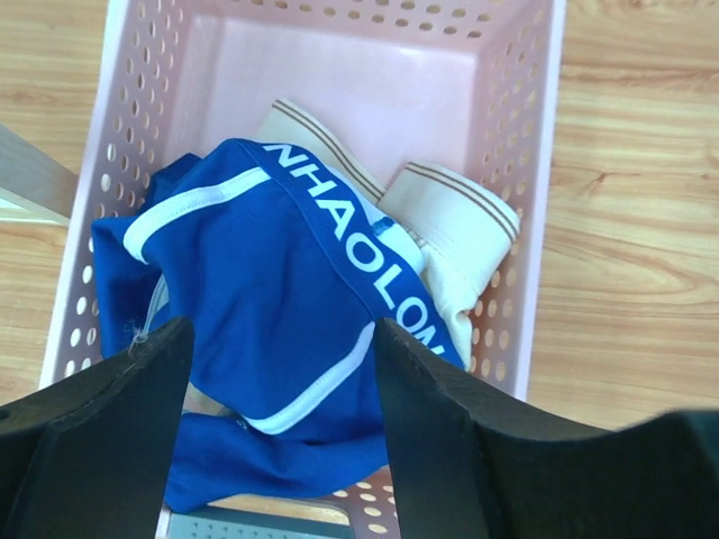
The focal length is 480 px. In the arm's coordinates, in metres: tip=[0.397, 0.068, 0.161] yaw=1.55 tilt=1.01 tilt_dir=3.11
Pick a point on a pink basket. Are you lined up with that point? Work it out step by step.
Pink basket: at (424, 78)
Going straight down, the gripper lands at: (286, 331)
Gap right in the picture ≈ 0.085 m
Gap up in the picture ≈ 0.161 m
Picture right, in the arm's axes = (cos(yaw), sin(yaw)) = (cos(1.55), sin(1.55)) = (0.021, 1.000)
Picture up, in the arm's axes = (-sin(yaw), cos(yaw)) = (-1.000, 0.021)
Move = gap right × picture right + gap up × picture up = 0.085 × (0.021, 1.000) + 0.161 × (-1.000, 0.021) = (-0.159, 0.088) m
Goal = tip + move = (0.397, 0.068) + (-0.159, 0.088) = (0.238, 0.156) m
Length of the move = √((-0.159)² + 0.088²) = 0.182 m
Lined up (within 0.02 m)? 0.182 ≥ 0.02, so no
